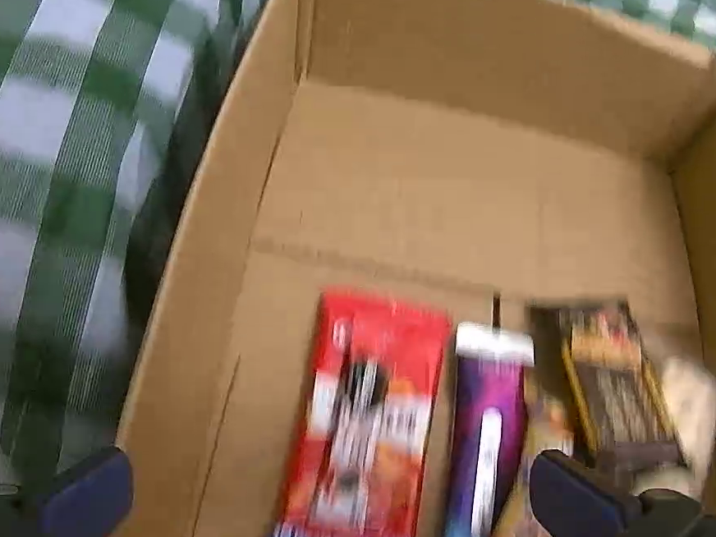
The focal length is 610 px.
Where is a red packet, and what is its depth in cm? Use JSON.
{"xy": [345, 530], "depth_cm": 23.9}
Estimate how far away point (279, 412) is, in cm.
27.2
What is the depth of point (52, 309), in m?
0.19
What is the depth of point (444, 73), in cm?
35.1
